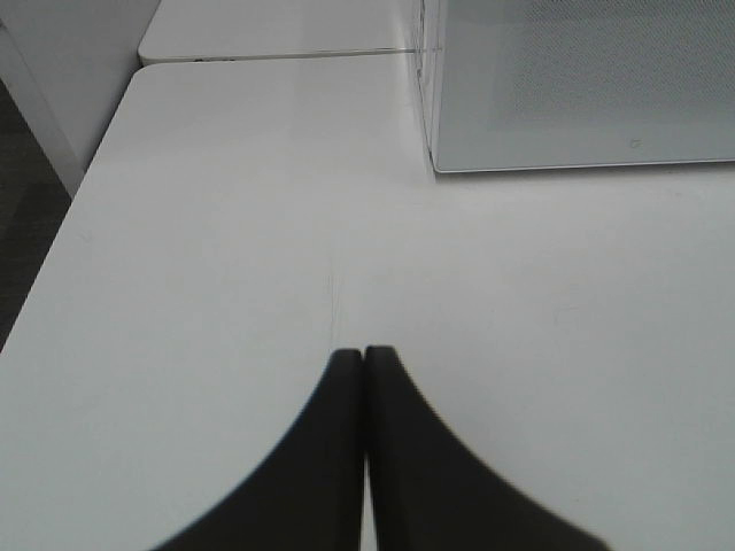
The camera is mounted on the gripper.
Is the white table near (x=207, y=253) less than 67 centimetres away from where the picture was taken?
yes
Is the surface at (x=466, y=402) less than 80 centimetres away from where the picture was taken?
yes
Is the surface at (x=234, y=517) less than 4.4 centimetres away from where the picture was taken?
no
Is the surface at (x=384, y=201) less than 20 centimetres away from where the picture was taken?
no
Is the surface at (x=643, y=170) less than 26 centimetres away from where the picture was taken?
no
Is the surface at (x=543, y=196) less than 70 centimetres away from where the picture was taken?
yes
